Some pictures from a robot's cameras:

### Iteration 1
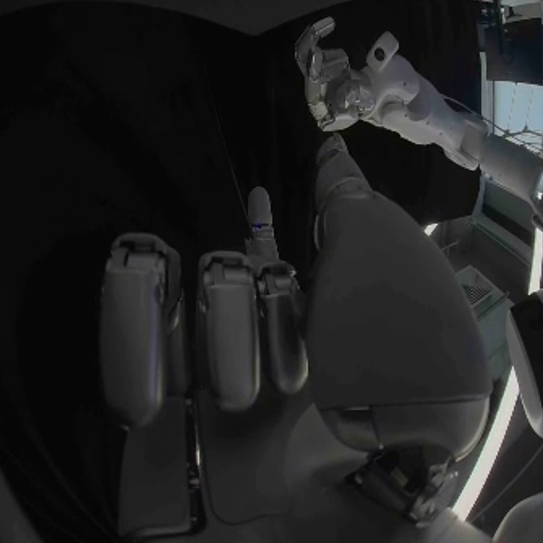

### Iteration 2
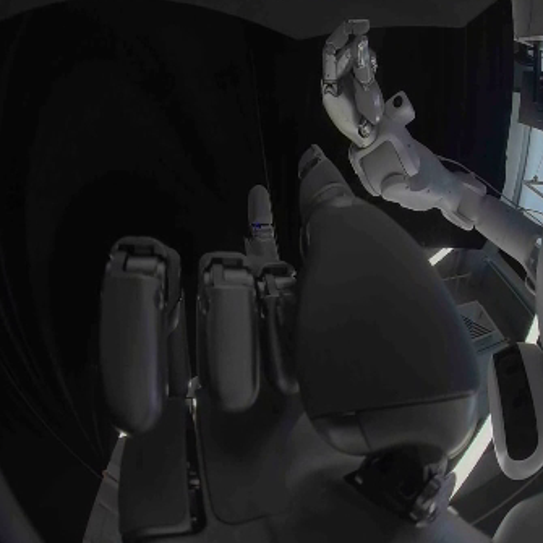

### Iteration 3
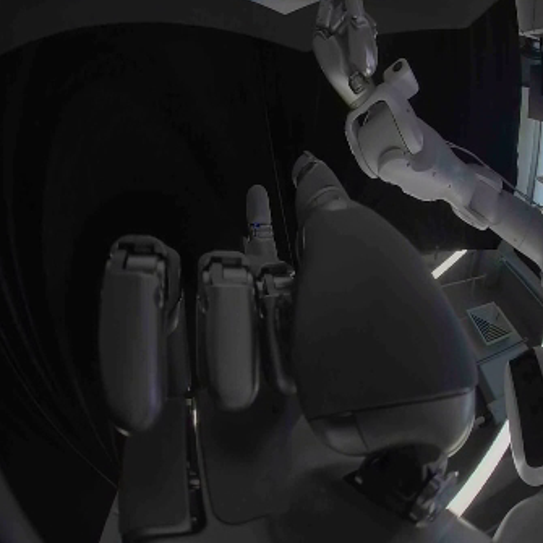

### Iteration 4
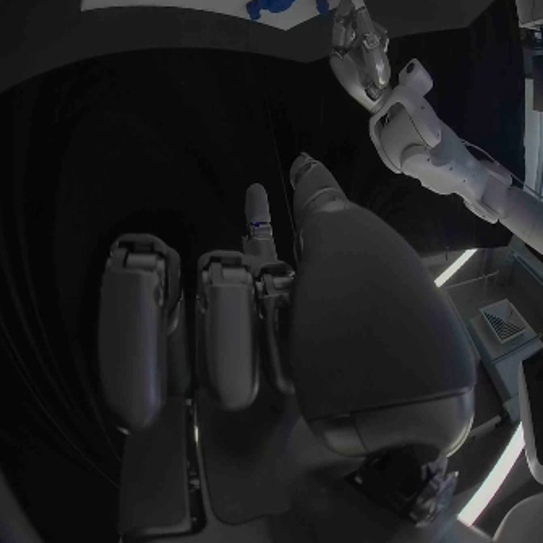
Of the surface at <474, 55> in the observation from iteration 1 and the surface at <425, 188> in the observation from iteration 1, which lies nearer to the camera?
The surface at <474, 55> in the observation from iteration 1

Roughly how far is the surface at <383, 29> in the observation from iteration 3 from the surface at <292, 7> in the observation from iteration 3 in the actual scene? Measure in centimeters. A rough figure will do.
38 cm

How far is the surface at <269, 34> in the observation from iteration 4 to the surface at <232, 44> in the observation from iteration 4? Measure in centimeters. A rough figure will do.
8 cm

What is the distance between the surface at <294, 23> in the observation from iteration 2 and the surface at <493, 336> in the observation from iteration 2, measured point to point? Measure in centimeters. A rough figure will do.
311 cm

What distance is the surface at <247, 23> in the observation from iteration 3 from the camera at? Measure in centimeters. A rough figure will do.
34 cm

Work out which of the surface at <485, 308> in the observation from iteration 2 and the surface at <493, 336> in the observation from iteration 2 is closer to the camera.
The surface at <493, 336> in the observation from iteration 2

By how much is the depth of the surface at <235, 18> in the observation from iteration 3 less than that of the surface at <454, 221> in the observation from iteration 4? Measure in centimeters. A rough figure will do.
74 cm

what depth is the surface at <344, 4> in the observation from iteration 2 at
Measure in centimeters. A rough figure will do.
33 cm

